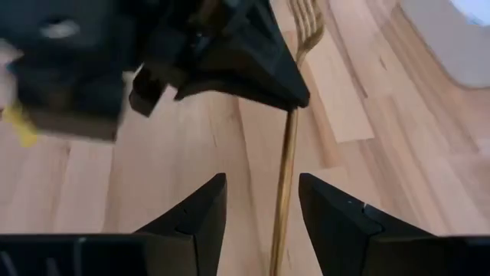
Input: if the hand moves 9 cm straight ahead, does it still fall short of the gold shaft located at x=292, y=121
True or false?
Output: false
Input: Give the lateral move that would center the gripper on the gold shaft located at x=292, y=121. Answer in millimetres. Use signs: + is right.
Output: 19
